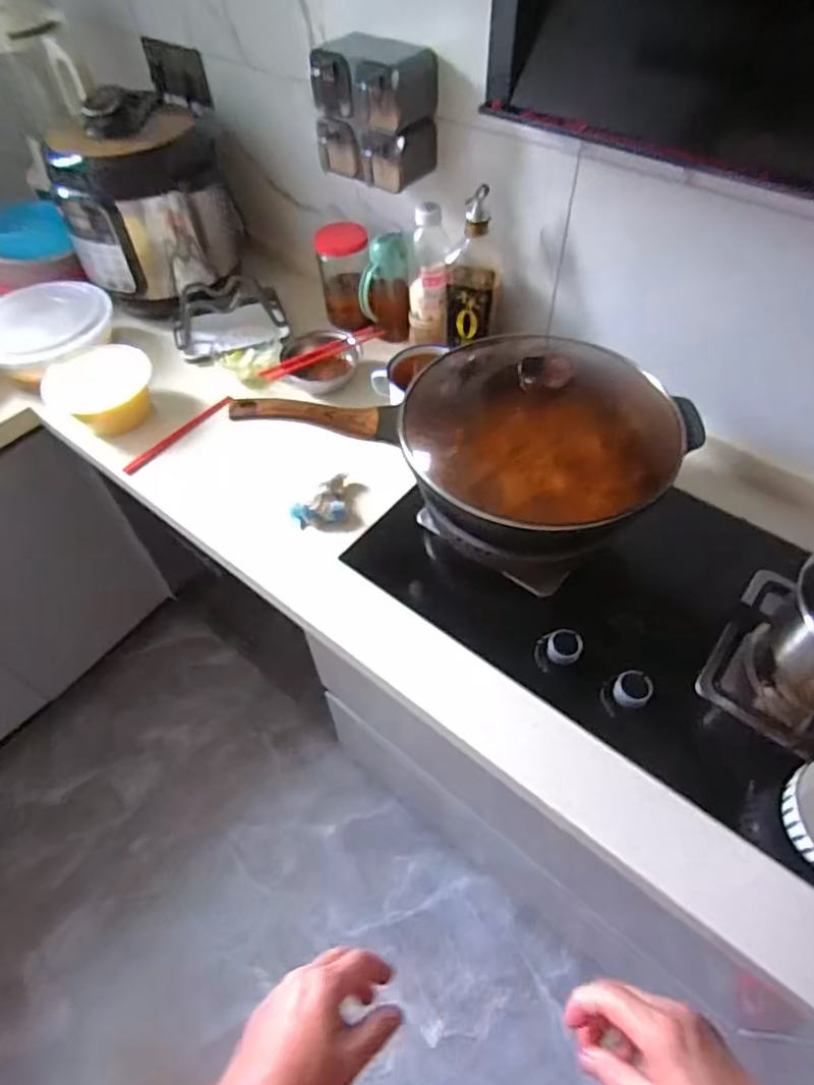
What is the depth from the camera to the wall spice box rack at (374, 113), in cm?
89.6
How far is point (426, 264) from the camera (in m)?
0.981
